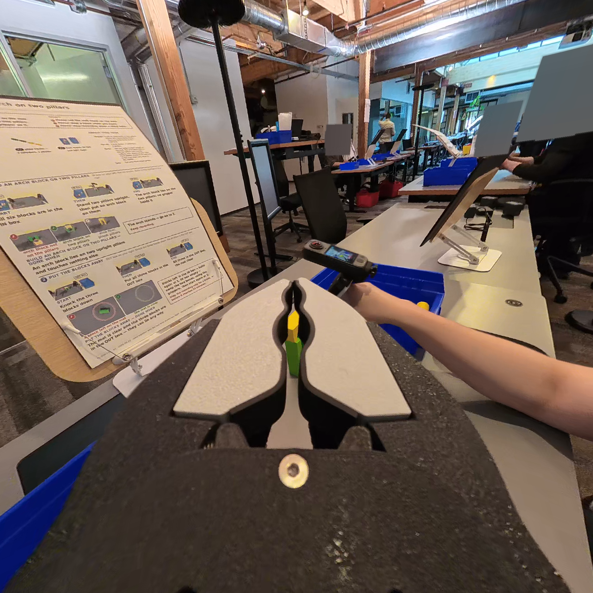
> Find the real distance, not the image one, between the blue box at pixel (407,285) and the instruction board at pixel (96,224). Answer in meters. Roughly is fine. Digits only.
0.67
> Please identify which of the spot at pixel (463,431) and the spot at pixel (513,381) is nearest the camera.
spot at pixel (463,431)
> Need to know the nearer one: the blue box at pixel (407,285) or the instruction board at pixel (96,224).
instruction board
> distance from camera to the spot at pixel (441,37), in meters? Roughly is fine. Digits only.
4.62
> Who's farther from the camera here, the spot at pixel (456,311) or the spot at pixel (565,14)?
spot at pixel (565,14)
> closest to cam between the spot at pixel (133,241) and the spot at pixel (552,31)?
spot at pixel (133,241)
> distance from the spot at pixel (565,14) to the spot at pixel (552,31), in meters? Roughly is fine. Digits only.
0.72
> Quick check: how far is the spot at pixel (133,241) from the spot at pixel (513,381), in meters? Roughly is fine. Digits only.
0.64
